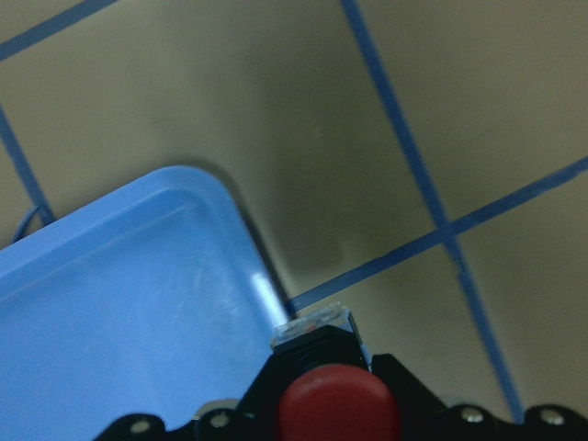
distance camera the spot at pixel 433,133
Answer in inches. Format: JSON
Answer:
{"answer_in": 11.2}
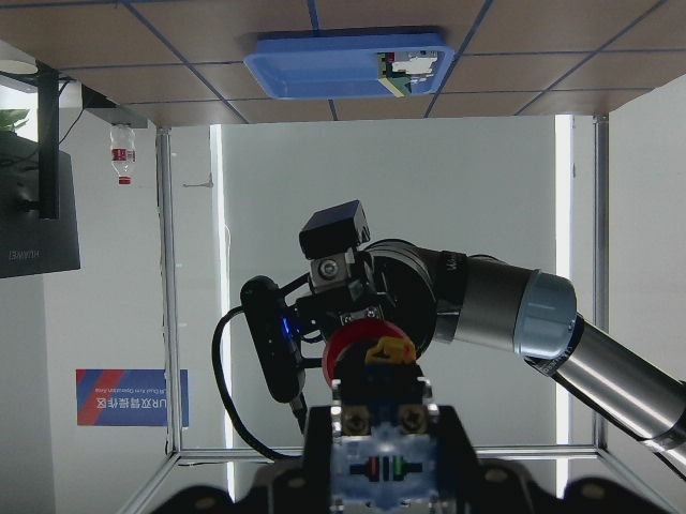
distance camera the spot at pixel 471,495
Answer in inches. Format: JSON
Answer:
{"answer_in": 4.3}
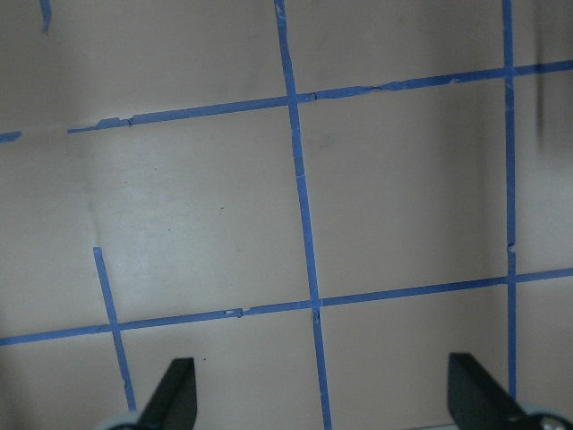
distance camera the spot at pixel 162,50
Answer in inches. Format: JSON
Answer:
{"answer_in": 17.5}
